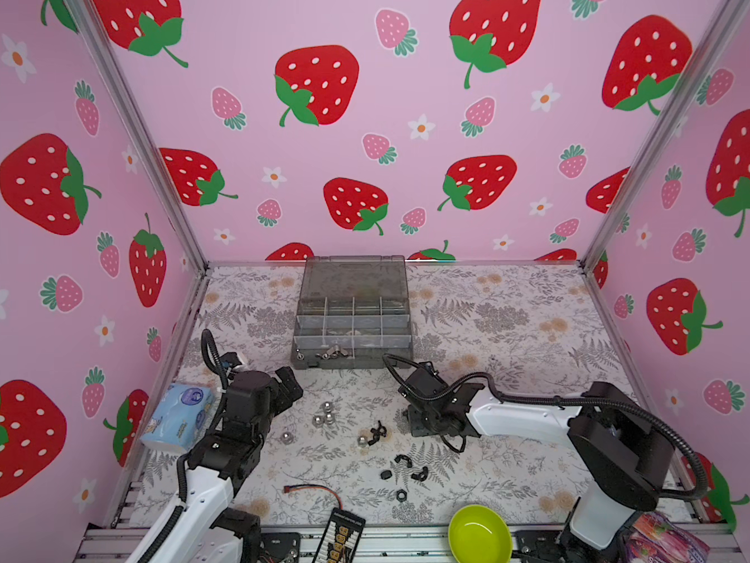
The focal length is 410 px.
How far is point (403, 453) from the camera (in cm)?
87.4
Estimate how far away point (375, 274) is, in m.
1.211
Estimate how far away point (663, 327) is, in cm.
95.6
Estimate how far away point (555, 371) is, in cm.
100.1
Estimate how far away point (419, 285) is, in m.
1.185
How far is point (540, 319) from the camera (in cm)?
110.9
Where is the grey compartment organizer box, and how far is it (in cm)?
(356, 313), 112.1 cm
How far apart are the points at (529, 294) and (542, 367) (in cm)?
24.0
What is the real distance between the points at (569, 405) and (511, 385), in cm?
47.0
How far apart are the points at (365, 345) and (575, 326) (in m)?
0.567
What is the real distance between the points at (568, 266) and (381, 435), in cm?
78.0
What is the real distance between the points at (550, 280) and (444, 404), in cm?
67.6
